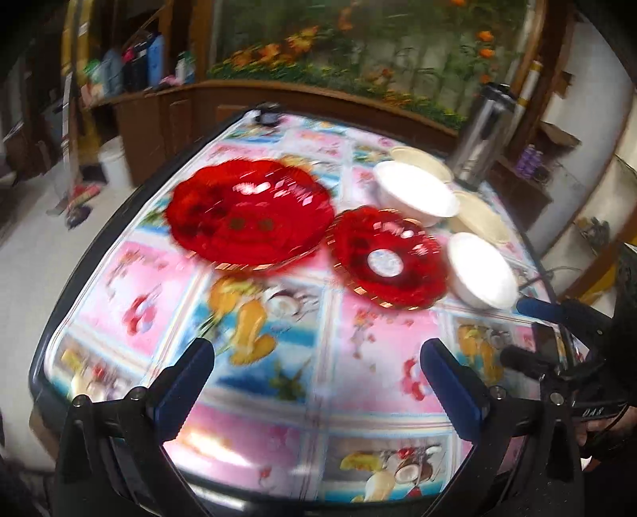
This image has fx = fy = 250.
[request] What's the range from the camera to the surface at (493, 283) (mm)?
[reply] 310 mm.
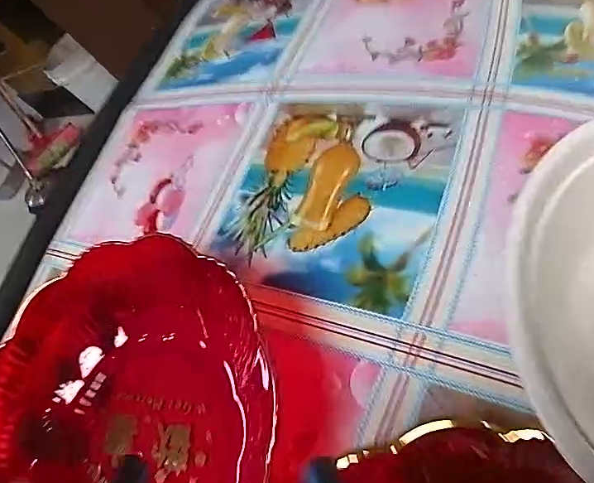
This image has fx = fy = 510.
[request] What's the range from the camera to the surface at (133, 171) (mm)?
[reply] 374 mm.
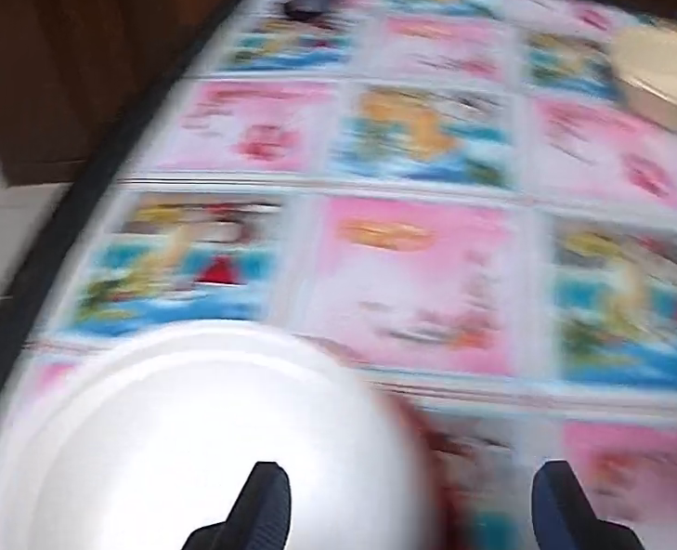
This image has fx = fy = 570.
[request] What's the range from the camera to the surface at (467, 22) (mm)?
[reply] 561 mm.
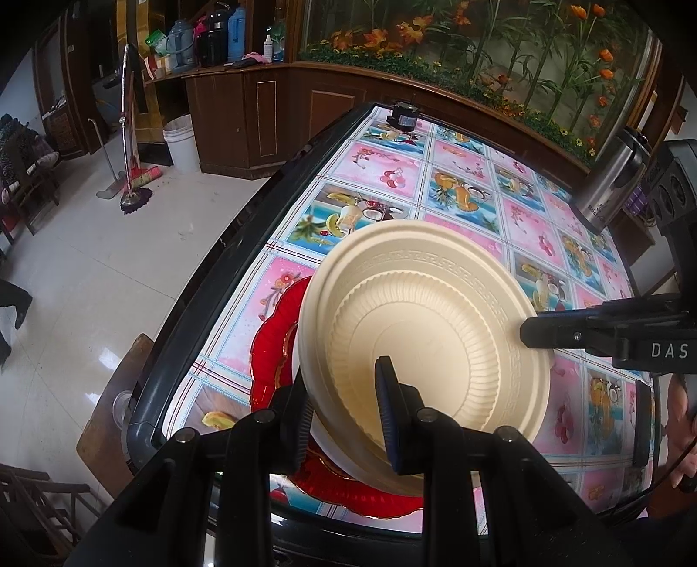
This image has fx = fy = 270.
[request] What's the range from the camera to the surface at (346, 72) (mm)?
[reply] 963 mm.
